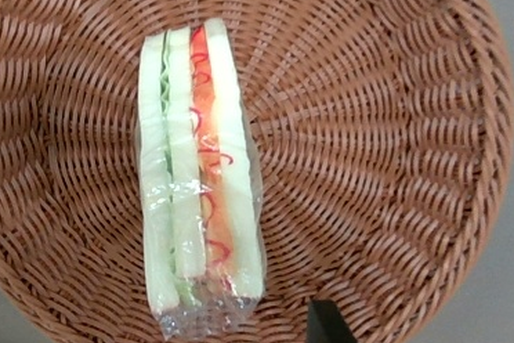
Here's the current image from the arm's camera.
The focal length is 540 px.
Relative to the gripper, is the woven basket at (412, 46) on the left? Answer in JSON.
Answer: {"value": false}
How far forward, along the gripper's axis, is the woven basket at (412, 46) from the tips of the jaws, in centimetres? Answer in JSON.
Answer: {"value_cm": 14.5}
